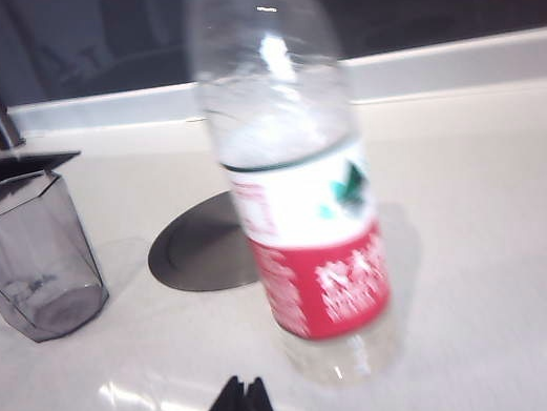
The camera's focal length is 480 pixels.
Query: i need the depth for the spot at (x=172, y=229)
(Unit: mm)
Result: 460 mm
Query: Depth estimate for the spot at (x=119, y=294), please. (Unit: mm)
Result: 387 mm
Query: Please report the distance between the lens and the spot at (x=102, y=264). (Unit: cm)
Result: 44.1 cm
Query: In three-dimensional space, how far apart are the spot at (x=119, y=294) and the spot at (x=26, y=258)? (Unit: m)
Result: 0.085 m
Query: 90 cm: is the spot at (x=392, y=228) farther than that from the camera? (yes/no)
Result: no
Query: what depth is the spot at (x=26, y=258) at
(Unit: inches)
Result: 12.6 in
